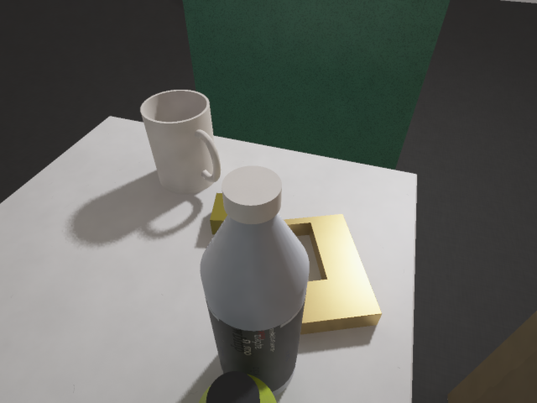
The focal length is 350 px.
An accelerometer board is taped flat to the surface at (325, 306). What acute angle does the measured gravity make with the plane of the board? roughly 90°
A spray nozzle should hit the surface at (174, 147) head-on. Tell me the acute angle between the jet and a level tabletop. roughly 0°
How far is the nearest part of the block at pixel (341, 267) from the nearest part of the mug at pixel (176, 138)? roughly 9.4 centimetres
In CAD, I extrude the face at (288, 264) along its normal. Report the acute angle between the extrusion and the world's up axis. roughly 64°
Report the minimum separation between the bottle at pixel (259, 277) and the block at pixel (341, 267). roughly 0.9 centimetres
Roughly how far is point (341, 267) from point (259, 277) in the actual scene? roughly 20.2 centimetres
